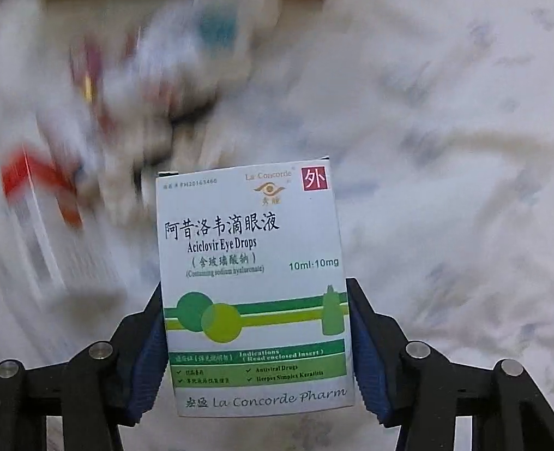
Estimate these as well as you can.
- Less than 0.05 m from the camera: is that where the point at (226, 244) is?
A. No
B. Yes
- A.
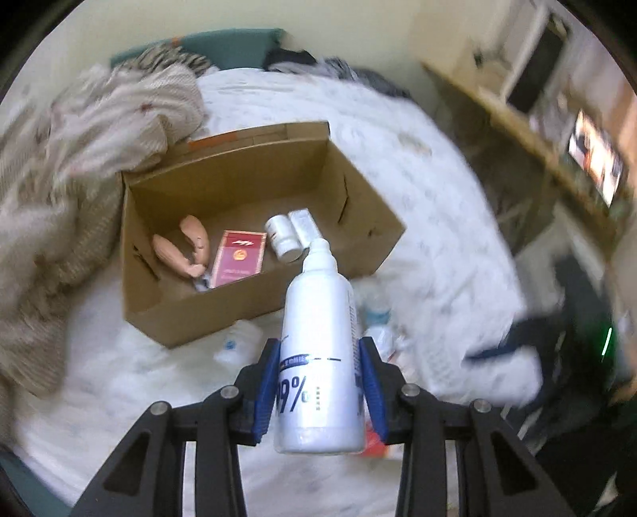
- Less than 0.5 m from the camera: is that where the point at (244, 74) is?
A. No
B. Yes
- A.
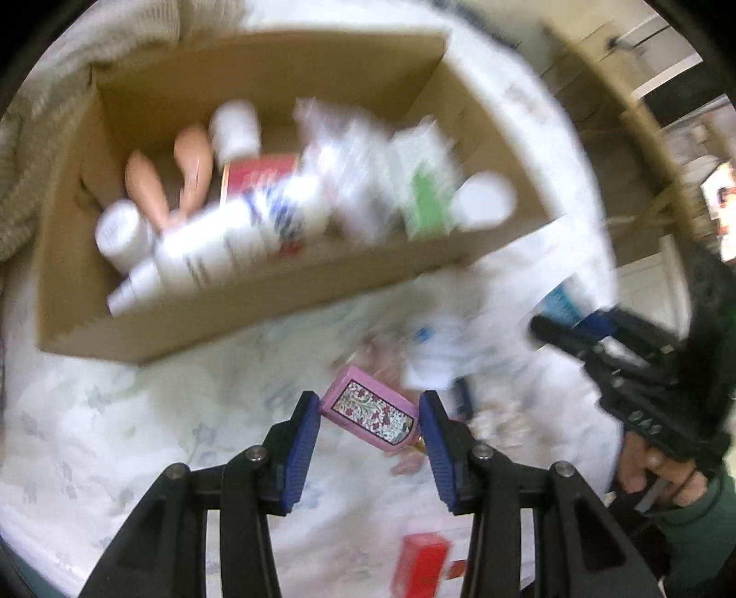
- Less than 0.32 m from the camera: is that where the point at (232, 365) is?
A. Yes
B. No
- A.
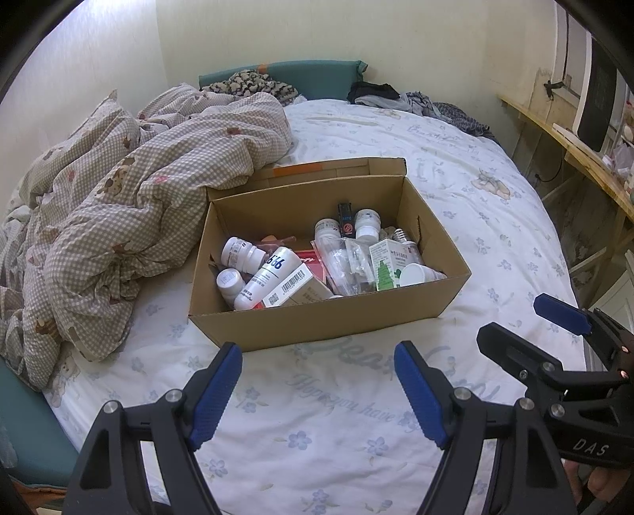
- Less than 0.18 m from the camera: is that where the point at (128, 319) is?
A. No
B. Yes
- A.
